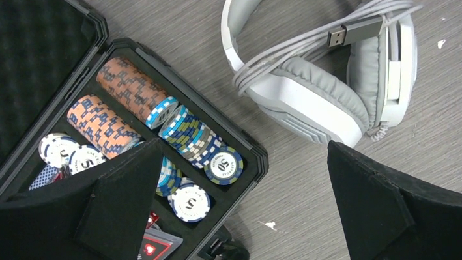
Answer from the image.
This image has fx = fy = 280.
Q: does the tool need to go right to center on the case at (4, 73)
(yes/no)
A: no
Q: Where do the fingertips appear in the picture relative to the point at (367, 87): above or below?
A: below
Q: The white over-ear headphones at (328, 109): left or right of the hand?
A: right
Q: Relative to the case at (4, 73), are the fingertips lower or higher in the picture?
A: lower
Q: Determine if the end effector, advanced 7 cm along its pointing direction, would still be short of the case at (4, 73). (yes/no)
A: yes
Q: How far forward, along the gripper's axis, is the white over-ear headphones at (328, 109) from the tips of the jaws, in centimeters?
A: 6.5
